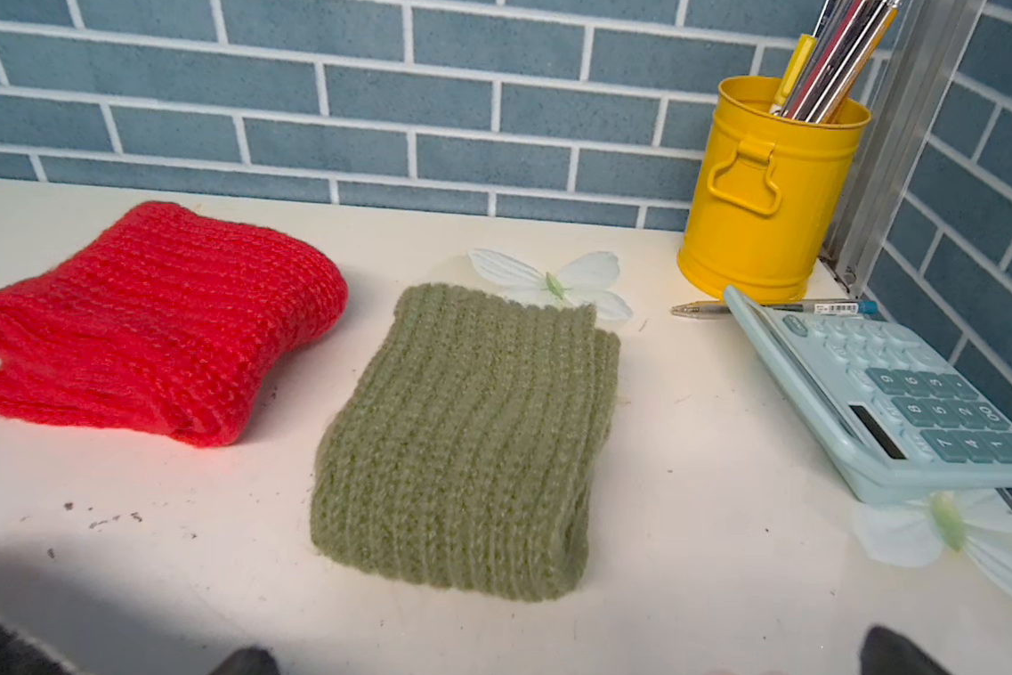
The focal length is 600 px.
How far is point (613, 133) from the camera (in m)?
0.468
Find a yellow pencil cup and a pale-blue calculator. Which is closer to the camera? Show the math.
Yellow pencil cup: at (773, 170), depth ≈ 35.9 cm
Pale-blue calculator: at (910, 433), depth ≈ 29.1 cm
Depths: 29.1 < 35.9
Closer: pale-blue calculator
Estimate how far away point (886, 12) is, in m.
0.355
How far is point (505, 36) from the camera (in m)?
0.427
